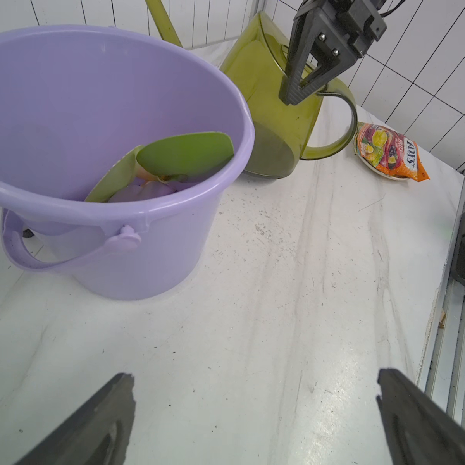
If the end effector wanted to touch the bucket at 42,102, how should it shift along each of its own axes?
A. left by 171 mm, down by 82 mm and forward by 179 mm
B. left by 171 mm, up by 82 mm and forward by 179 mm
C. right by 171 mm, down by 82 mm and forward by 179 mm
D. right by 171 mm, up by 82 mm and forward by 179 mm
B
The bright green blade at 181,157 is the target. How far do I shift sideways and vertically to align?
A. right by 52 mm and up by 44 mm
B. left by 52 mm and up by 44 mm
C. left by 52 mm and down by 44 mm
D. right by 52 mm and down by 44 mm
B
